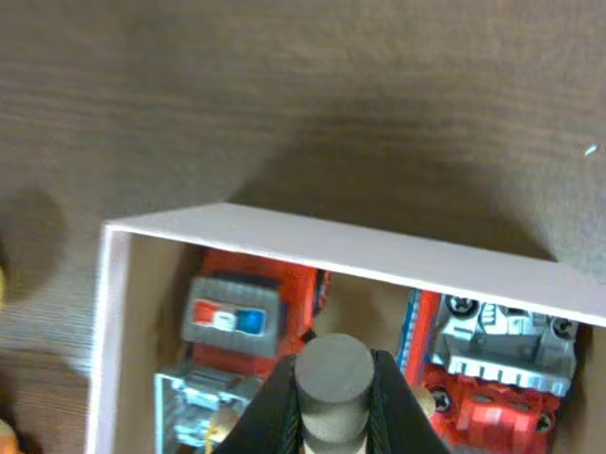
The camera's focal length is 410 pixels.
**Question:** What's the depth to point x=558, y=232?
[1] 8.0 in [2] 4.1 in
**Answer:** 1

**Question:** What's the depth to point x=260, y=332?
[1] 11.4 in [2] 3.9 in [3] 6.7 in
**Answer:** 3

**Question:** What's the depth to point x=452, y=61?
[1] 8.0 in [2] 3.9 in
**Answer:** 1

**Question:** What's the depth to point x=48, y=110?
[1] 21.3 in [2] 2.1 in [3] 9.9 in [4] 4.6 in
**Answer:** 3

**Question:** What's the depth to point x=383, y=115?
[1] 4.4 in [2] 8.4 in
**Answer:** 2

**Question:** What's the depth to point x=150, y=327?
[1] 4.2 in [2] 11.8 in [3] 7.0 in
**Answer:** 3

